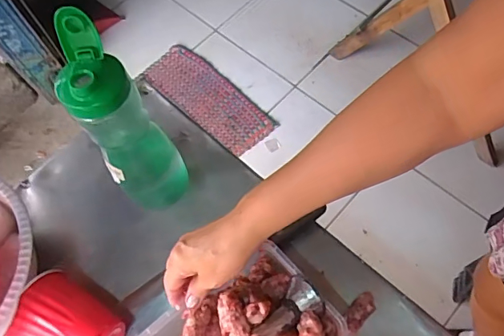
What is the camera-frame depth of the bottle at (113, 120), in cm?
56.0
